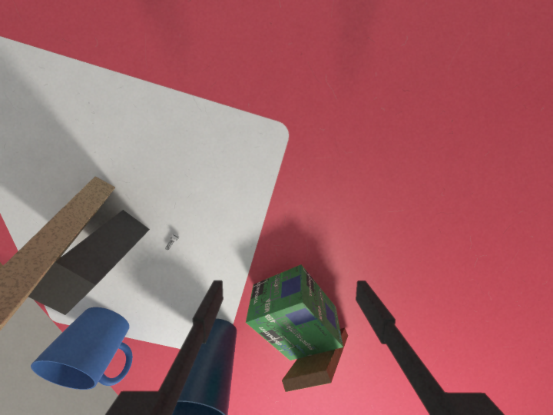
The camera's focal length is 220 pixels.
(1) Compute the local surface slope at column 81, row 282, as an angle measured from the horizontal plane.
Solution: 1 degree
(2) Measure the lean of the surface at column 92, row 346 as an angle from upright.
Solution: 3 degrees
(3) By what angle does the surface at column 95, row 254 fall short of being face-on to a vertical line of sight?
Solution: 90 degrees
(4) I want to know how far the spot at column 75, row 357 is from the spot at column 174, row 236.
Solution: 233 mm
